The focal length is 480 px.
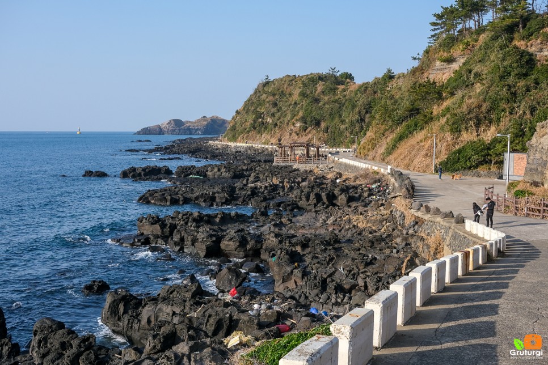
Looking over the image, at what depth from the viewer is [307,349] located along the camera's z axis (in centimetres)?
694

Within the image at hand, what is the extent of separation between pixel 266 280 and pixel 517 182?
16321mm

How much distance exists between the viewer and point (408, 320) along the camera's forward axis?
33.4 ft

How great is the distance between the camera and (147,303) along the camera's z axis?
55.1ft

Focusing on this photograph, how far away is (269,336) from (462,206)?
1749cm

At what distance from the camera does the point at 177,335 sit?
1348cm

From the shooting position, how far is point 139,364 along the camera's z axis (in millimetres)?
11781

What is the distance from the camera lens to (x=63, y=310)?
18922 mm

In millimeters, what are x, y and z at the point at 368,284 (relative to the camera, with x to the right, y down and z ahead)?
(3527, 3824, 17906)

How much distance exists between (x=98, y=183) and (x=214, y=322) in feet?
172

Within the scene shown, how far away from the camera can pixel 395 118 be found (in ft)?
195

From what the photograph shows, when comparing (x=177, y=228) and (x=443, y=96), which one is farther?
(x=443, y=96)

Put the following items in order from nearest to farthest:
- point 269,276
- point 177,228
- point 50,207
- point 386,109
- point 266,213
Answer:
1. point 269,276
2. point 177,228
3. point 266,213
4. point 50,207
5. point 386,109

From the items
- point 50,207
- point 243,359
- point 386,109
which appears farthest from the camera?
point 386,109

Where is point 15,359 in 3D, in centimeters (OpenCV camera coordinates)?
(-756, 519, 1403)

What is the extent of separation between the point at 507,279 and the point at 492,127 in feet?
107

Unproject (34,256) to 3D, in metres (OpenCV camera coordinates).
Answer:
(-13.93, 4.31, 27.94)

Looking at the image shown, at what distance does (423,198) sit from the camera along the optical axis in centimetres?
3022

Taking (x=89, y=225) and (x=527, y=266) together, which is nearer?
(x=527, y=266)

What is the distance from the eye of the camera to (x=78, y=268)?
81.7 ft

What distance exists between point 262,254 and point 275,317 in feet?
34.3

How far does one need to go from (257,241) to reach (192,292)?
9.55 meters

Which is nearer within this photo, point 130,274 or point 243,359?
point 243,359
